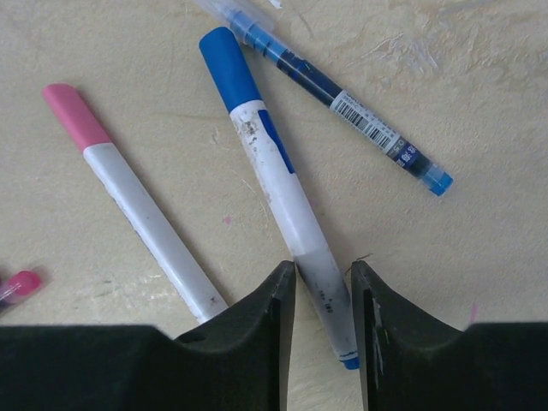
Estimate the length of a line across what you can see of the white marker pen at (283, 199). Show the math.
Physical size: about 1.4 cm
Opposite edges: (270, 206), (302, 191)
Apparent size = sqrt((302 - 270)^2 + (206 - 191)^2) = 35 px
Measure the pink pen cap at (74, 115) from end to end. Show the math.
Physical size: about 3.0 cm
Opposite edges: (52, 84), (95, 144)
Apparent size = sqrt((95 - 52)^2 + (144 - 84)^2) = 74 px
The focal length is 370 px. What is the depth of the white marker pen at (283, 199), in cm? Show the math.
Depth = focal length * physical size / apparent size = 370 * 1.4 / 35 = 14.8 cm
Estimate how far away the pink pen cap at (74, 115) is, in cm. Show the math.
Depth = focal length * physical size / apparent size = 370 * 3.0 / 74 = 15.0 cm
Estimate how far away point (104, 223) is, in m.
0.157
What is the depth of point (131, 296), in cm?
15.7
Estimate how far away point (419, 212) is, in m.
0.156
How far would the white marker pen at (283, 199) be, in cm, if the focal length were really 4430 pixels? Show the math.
Depth = focal length * physical size / apparent size = 4430 * 1.4 / 35 = 177.2 cm
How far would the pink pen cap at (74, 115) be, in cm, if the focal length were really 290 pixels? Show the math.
Depth = focal length * physical size / apparent size = 290 * 3.0 / 74 = 11.8 cm
